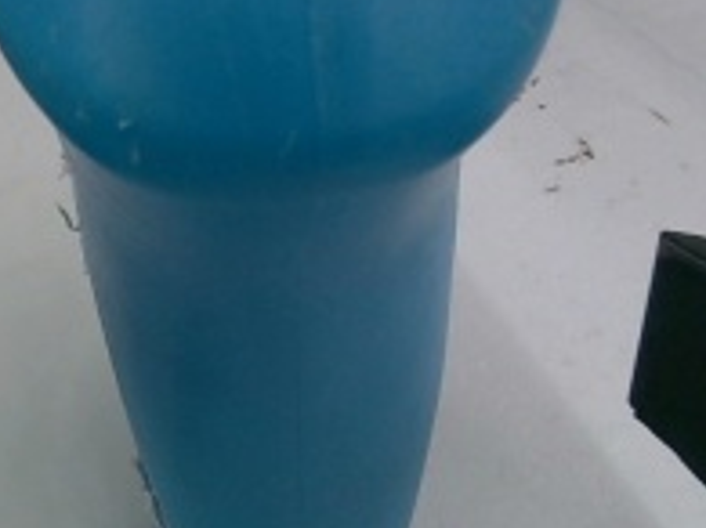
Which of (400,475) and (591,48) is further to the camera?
(591,48)

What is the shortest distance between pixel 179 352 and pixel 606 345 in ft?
0.537

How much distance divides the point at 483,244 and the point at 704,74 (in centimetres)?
11.3

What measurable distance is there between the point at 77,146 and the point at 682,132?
25.0 cm

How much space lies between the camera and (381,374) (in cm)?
8.3

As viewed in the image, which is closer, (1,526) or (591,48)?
(1,526)

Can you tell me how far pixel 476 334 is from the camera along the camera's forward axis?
8.56 inches

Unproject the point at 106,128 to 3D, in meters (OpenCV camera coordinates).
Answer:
(-0.017, -0.009, 0.052)

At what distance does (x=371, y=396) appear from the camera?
0.085m

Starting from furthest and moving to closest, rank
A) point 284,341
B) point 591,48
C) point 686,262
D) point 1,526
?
1. point 591,48
2. point 1,526
3. point 686,262
4. point 284,341

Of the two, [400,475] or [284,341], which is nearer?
[284,341]

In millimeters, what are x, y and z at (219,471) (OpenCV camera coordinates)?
(-16, 24, 92)

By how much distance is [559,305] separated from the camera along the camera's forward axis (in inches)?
8.86

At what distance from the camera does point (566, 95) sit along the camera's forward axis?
28.0 cm

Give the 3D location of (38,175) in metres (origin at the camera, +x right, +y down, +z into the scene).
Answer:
(-0.104, -0.029, 0.245)

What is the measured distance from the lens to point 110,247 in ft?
0.220

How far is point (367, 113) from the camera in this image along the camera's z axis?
53 mm

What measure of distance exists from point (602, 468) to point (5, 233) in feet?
0.574

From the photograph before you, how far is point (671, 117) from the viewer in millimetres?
275

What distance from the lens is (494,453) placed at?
197 millimetres

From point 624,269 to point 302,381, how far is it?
0.175m

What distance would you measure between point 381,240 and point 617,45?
0.262 m

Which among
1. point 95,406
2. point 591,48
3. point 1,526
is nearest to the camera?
point 1,526
